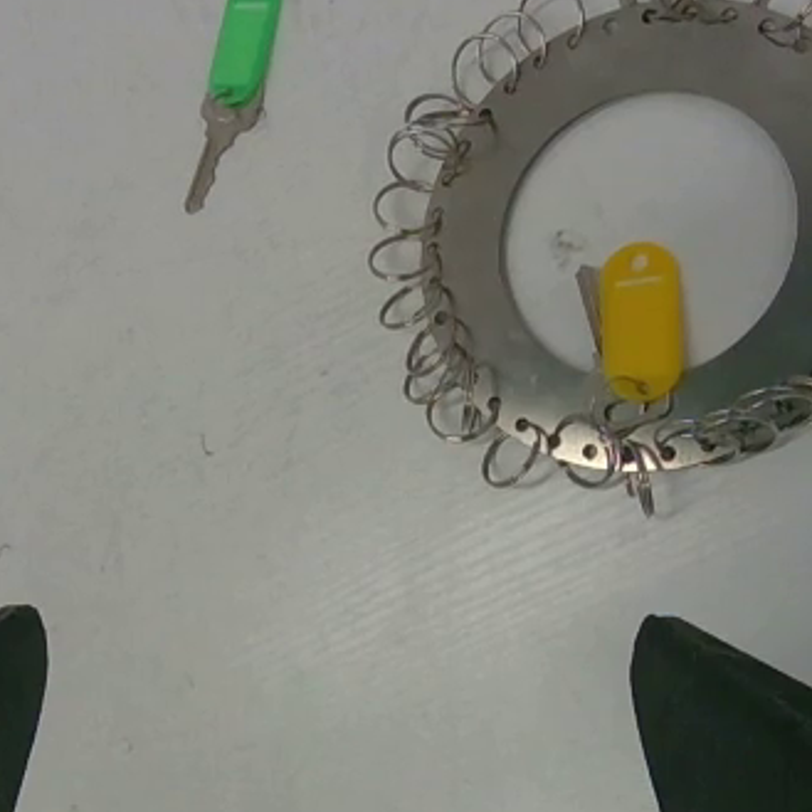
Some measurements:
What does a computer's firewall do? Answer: A firewall monitors network traffic and blocks connections that aren't allowed.
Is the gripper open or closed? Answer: The gripper is open.
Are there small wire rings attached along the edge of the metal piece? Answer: Yes, there are.
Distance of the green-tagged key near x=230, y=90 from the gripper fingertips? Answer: 267 mm
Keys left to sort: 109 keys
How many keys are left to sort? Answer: There are 109 keys left to sort.
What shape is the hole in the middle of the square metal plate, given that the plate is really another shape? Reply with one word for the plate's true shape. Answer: Round
